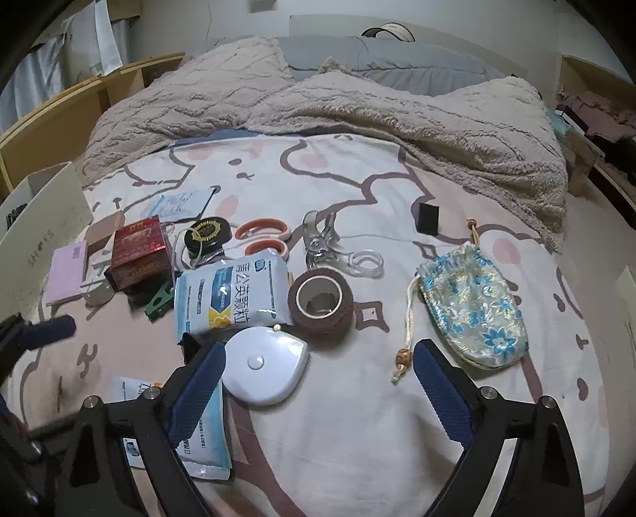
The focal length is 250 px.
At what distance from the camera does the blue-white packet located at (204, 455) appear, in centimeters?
10.1 cm.
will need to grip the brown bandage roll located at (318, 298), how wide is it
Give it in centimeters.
4.2 cm.
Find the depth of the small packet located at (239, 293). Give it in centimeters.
17.3 cm.
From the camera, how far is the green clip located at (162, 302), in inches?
6.9 in.
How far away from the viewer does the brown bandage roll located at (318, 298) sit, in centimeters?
15.7 cm.
